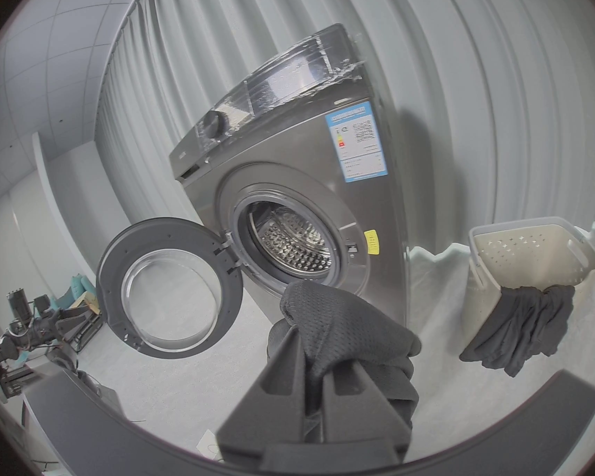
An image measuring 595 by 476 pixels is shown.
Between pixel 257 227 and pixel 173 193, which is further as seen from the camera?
pixel 173 193

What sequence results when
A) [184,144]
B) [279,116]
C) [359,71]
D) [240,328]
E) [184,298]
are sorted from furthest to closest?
1. [240,328]
2. [184,298]
3. [184,144]
4. [279,116]
5. [359,71]

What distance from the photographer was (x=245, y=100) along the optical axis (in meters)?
0.268

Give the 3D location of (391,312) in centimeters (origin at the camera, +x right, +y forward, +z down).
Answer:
(23.5, 40.5, 19.2)

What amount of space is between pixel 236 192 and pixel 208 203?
131 mm

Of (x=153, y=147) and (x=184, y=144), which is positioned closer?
(x=184, y=144)

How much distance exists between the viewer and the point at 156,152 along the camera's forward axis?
1.316m

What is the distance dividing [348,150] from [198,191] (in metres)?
0.452

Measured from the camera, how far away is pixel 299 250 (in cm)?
71.0

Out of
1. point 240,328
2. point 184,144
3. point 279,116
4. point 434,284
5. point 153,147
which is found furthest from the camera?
point 153,147

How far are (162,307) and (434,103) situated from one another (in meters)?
1.171

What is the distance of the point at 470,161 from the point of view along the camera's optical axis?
0.518 m

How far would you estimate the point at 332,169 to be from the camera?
0.279 metres

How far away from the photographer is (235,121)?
0.977 feet

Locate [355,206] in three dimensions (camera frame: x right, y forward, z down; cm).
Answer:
(9.9, 30.0, -5.4)

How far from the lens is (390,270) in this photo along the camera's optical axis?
0.338m

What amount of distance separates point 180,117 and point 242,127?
1162 millimetres

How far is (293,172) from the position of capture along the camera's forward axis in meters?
0.323

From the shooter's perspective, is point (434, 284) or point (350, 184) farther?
point (434, 284)

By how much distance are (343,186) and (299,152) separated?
96 millimetres

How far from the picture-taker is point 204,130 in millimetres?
335

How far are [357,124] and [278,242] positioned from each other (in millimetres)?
514

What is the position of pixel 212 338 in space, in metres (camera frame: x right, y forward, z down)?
(-0.289, 0.536, 0.339)
